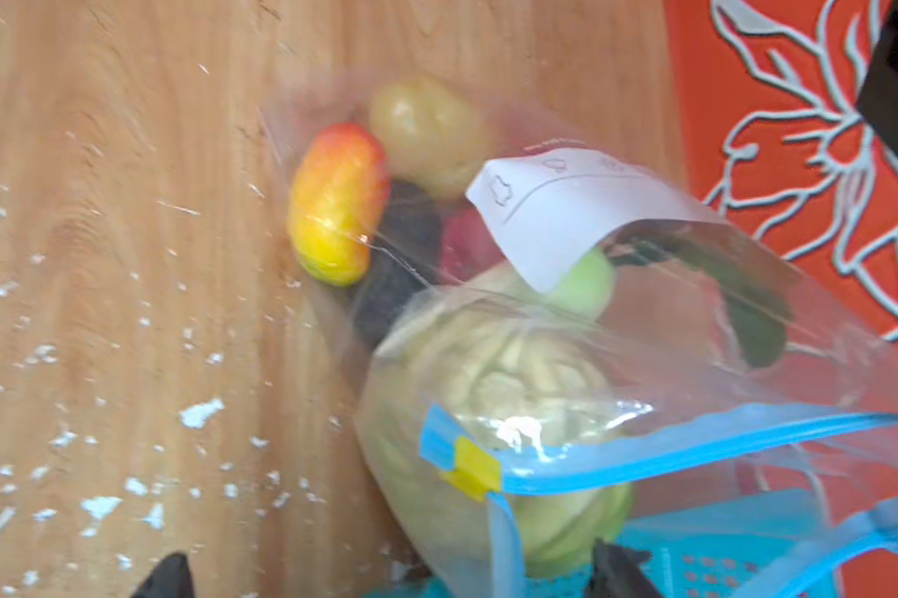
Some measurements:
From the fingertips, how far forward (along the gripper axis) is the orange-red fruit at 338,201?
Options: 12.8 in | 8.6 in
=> 8.6 in
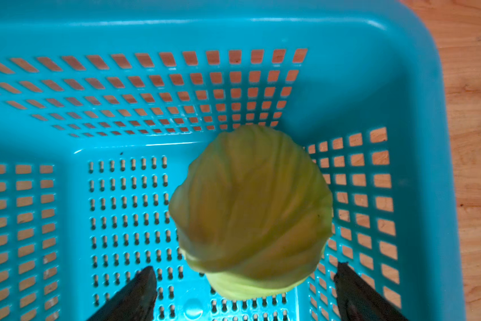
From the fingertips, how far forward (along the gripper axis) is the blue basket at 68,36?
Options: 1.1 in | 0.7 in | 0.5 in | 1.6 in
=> 1.1 in
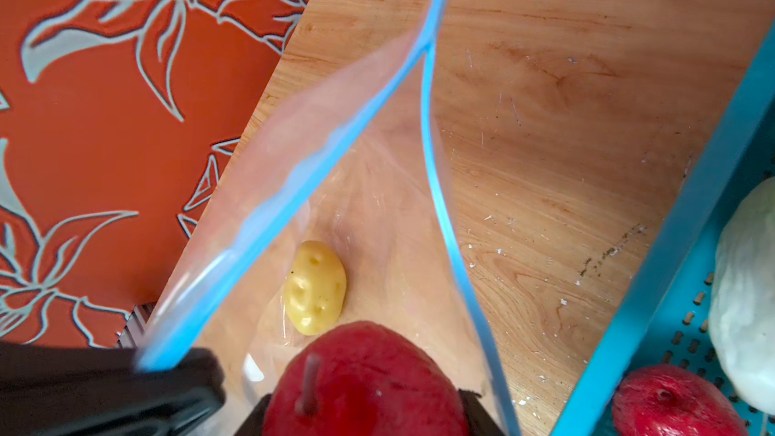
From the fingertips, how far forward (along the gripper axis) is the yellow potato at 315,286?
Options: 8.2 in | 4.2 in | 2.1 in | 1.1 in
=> 8.2 in
